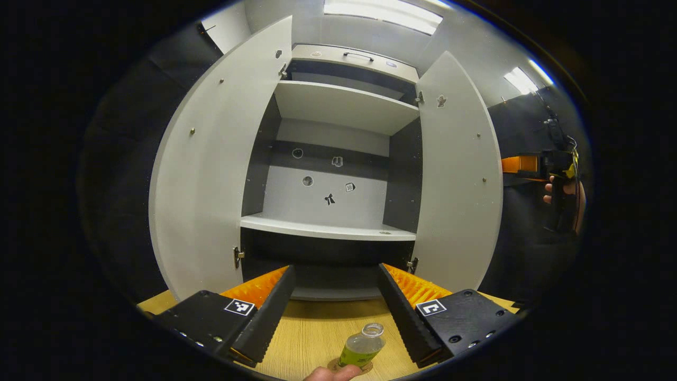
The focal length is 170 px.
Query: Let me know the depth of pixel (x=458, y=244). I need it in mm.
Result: About 269 mm
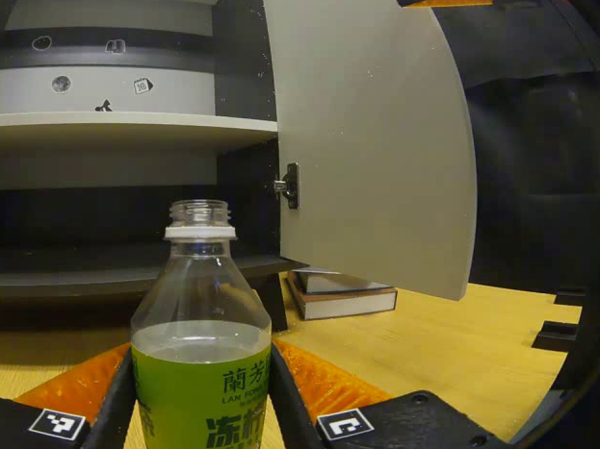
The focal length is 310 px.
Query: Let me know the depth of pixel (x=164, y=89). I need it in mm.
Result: About 522 mm
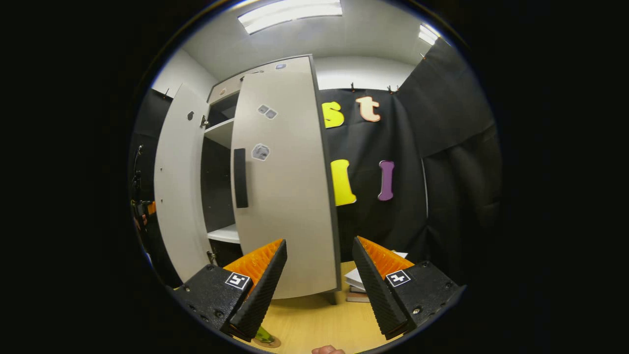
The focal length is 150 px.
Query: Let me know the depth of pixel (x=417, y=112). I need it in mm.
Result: About 776 mm
